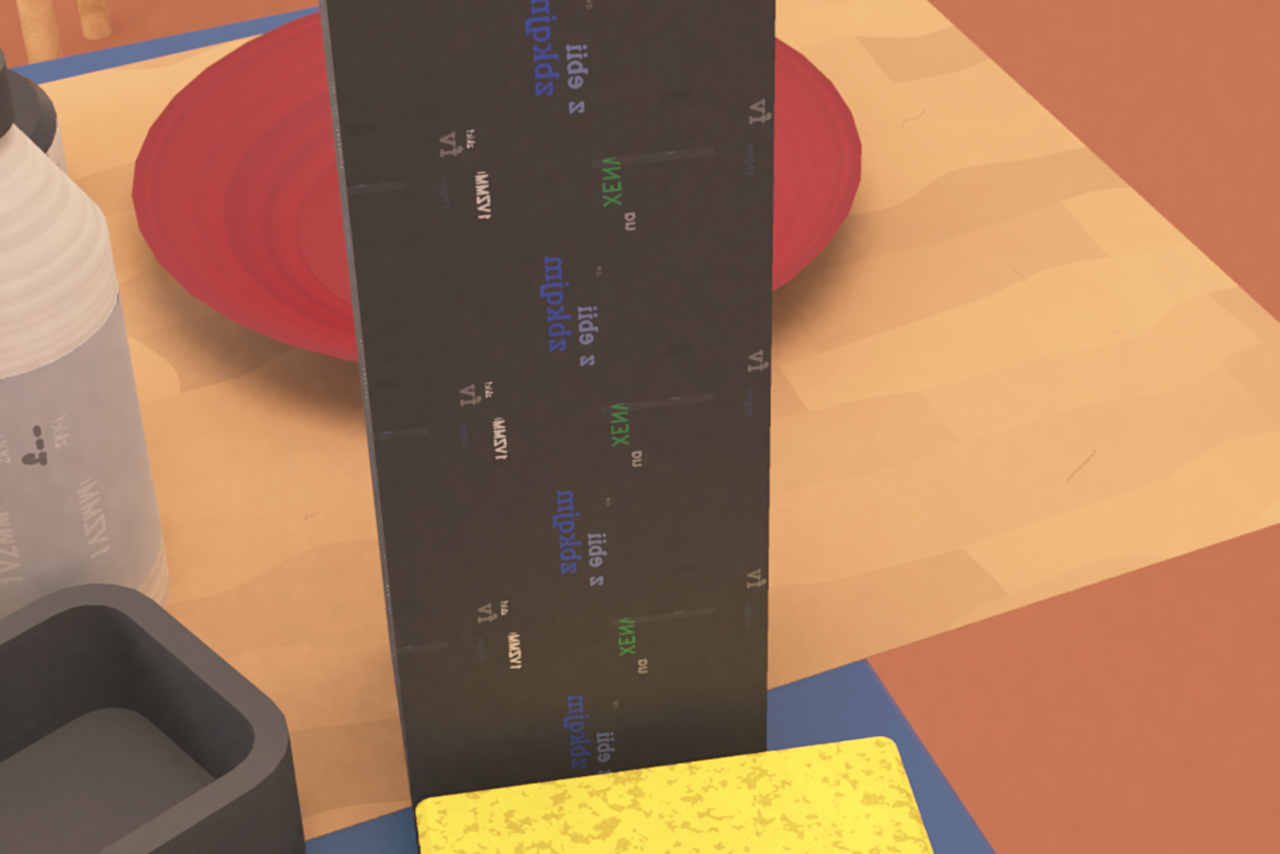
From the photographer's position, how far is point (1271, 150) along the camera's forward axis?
2361 millimetres

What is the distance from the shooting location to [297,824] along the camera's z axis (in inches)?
21.29

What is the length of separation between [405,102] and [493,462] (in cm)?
8.0

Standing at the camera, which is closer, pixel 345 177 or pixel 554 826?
pixel 345 177

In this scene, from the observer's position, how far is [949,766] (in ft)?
5.781

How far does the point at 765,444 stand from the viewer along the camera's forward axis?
1.620 feet

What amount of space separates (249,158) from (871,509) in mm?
223

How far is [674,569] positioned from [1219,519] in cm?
18.0

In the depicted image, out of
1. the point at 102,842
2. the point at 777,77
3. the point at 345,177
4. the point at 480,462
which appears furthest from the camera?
the point at 777,77

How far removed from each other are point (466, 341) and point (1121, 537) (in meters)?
0.219

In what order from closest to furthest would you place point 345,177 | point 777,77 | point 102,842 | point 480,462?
1. point 345,177
2. point 480,462
3. point 102,842
4. point 777,77

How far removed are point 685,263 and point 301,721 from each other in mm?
172

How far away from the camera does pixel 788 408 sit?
66.8 cm

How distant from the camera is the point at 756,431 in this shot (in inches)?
19.34

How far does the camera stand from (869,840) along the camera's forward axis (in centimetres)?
50.5

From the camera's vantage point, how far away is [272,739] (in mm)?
529

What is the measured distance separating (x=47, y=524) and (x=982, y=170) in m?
0.310

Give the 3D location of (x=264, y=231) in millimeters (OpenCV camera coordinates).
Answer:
(-104, -54, 723)

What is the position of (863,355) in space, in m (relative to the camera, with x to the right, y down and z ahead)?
(0.059, -0.019, 0.685)

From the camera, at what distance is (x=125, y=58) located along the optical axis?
0.816 meters

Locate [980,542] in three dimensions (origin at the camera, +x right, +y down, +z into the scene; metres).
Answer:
(0.082, 0.028, 0.625)

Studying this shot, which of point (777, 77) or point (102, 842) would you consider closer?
point (102, 842)
